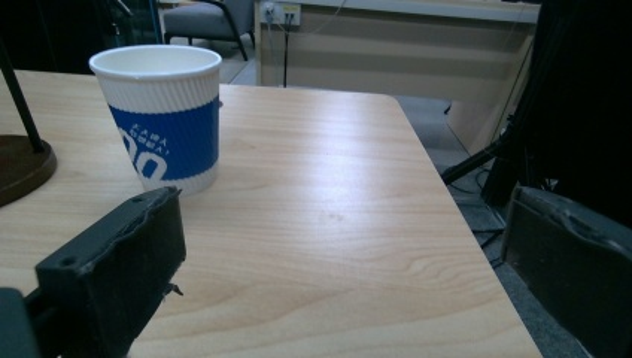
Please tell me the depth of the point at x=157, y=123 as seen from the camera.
Around 19.7 centimetres
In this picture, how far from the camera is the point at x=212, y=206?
Around 23.0 centimetres
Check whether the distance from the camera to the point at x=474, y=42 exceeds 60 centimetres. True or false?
True
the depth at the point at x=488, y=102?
Around 153.6 centimetres
